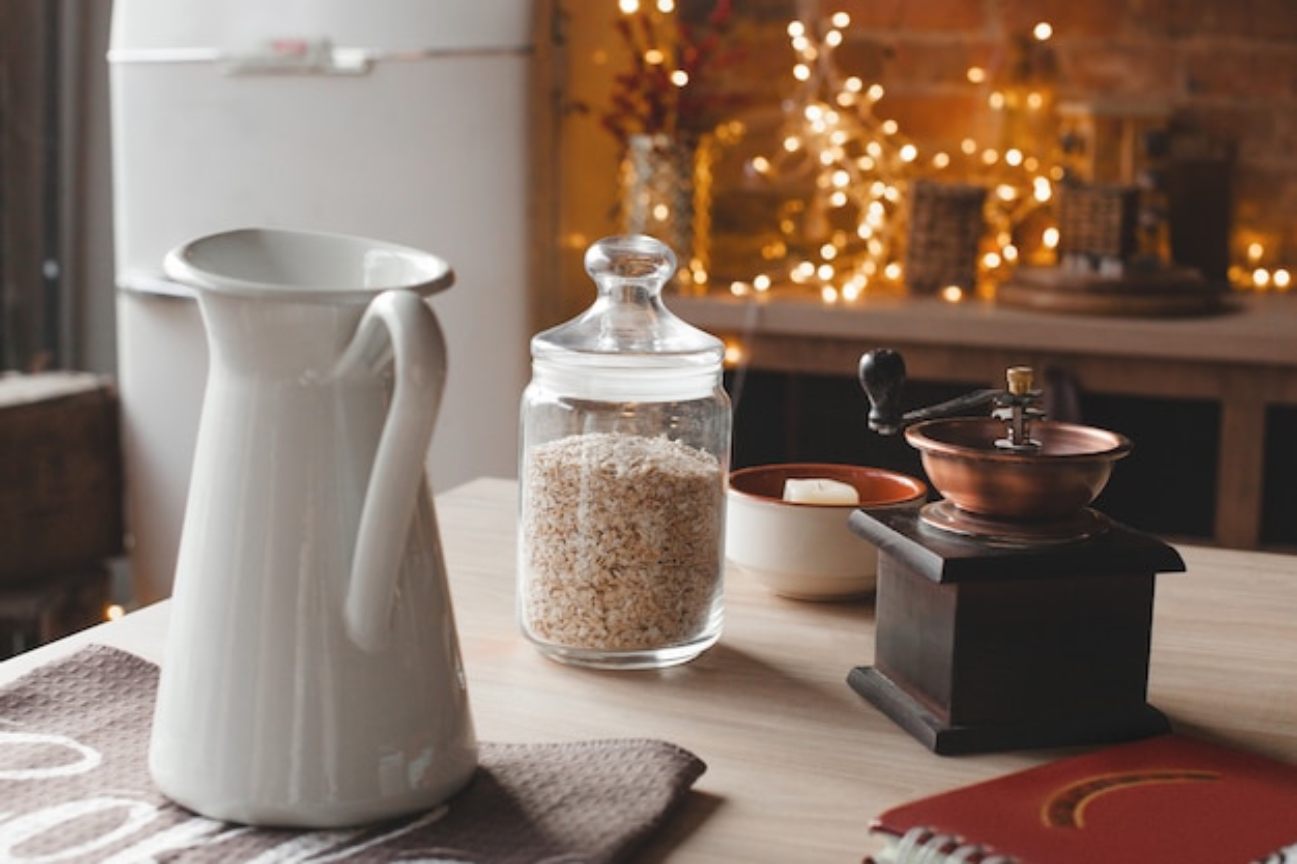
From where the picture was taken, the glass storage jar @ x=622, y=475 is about 1.37 m away.
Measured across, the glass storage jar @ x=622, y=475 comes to 0.11 m.
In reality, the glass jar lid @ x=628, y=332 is 0.09 m wide.
